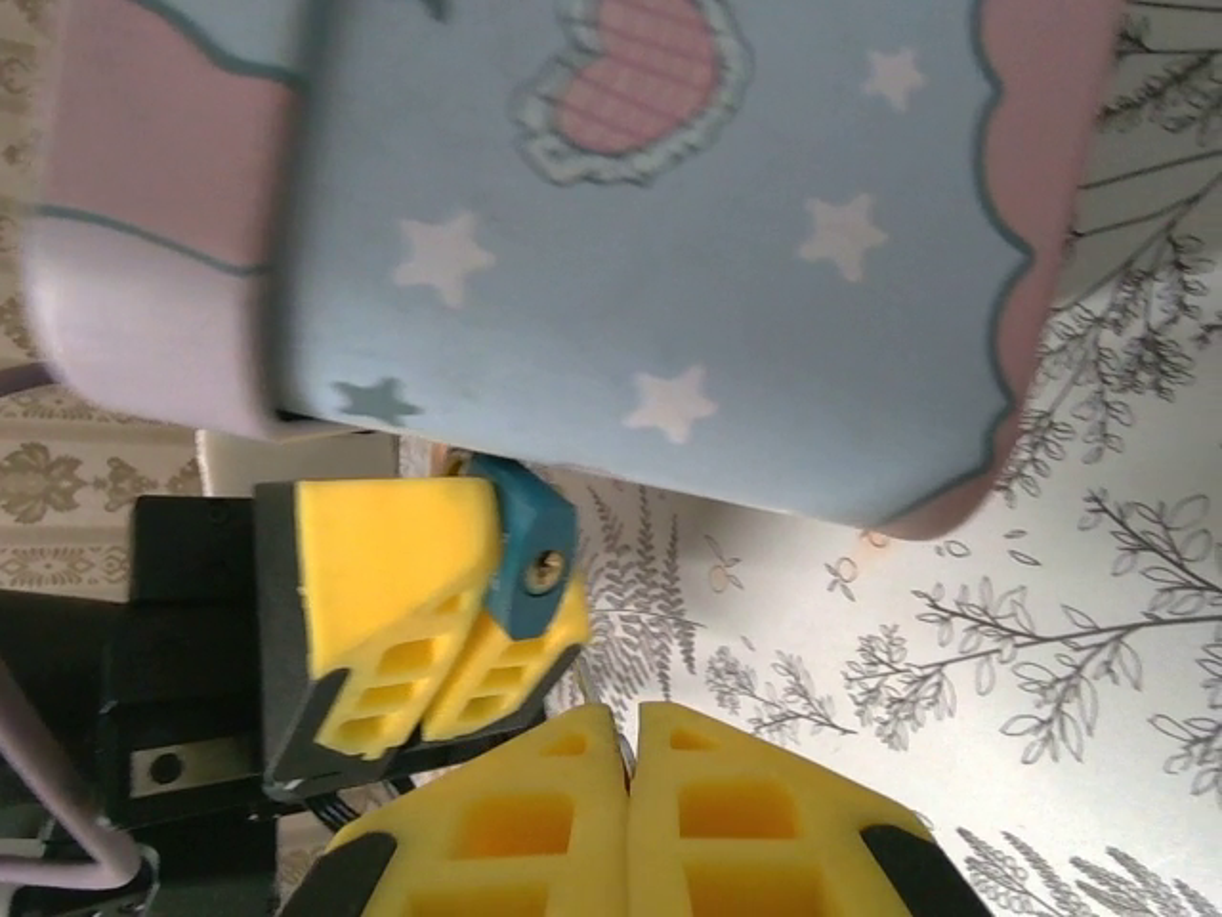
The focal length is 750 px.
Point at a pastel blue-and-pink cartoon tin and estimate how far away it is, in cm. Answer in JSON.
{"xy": [669, 247], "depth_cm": 5.6}
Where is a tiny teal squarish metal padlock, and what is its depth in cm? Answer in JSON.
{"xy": [520, 545], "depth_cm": 11.9}
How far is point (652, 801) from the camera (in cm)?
6.8
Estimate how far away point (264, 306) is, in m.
0.05
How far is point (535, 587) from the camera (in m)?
0.12
